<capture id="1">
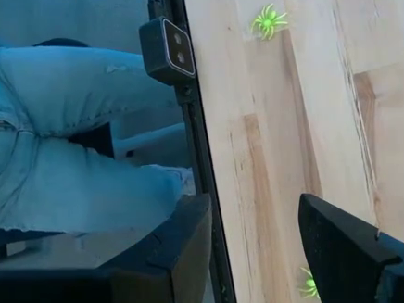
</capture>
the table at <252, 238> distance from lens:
27.4 cm
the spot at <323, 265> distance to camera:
8.1 cm
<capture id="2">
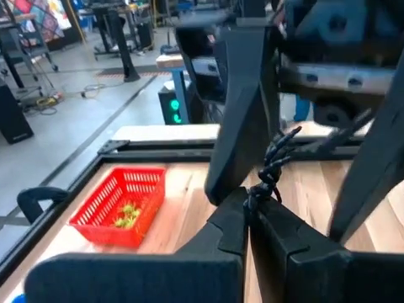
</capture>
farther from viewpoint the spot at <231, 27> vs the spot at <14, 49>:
The spot at <14, 49>
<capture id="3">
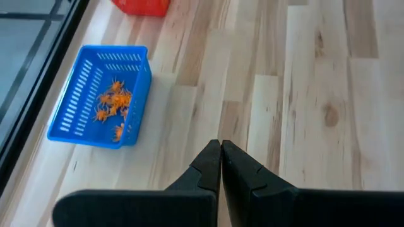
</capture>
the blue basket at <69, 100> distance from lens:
30.2 cm
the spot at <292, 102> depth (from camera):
29.9 cm
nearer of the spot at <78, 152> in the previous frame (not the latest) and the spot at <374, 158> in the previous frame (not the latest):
The spot at <374, 158> in the previous frame (not the latest)
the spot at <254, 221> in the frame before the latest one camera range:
8.6 cm
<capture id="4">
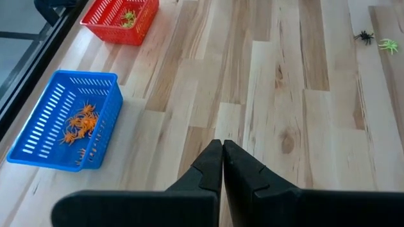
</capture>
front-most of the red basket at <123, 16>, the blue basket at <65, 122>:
The blue basket
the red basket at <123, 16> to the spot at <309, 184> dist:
49.0 cm
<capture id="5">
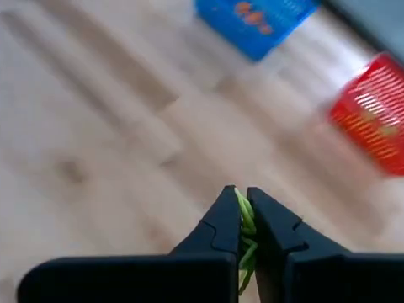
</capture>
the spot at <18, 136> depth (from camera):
30.7 cm
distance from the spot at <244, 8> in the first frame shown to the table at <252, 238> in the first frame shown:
21.8 cm
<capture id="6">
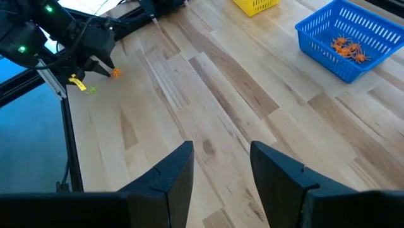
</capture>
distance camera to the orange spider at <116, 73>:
53.7 cm
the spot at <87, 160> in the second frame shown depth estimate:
244.9 cm
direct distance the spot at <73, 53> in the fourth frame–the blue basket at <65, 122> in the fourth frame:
16.9 cm
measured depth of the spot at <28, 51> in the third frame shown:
162.4 cm
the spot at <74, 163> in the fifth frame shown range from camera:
30.5 cm
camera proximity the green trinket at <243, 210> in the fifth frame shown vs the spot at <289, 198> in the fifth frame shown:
The green trinket at <243, 210> in the fifth frame shown
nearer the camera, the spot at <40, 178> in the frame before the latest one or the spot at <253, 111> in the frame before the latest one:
The spot at <40, 178> in the frame before the latest one
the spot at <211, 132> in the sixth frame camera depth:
39.4 cm
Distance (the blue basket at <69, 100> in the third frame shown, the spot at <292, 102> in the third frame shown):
32.9 cm
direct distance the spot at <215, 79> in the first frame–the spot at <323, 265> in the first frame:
23.7 cm
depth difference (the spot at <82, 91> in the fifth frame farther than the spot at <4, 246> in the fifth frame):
7.0 cm
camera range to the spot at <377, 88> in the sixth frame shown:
36.0 cm
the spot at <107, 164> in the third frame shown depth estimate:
30.8 cm
